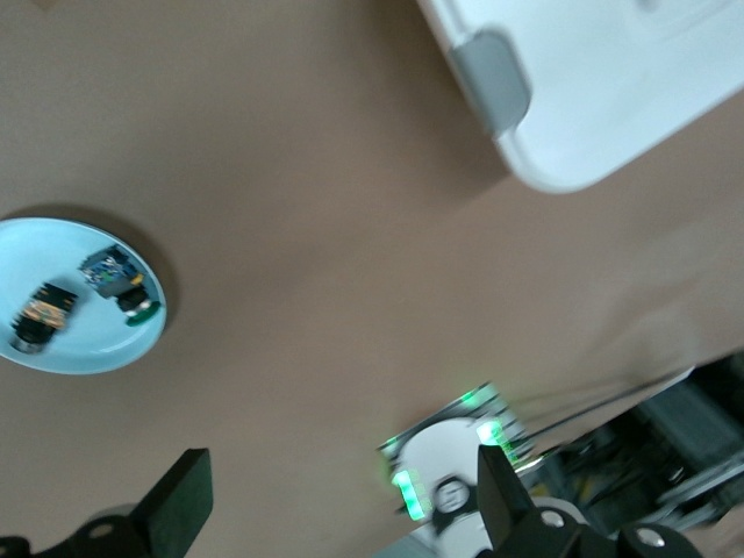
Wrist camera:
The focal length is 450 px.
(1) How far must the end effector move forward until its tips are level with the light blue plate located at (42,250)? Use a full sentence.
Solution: The forward distance from the fingertips along the approach axis to the light blue plate located at (42,250) is 0.275 meters.
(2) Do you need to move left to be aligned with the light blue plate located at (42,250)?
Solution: Yes
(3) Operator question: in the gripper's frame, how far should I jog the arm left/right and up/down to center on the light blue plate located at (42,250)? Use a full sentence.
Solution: The sideways and vertical offset from the gripper's axis to the light blue plate located at (42,250) is 0.313 meters left and 0.071 meters up.
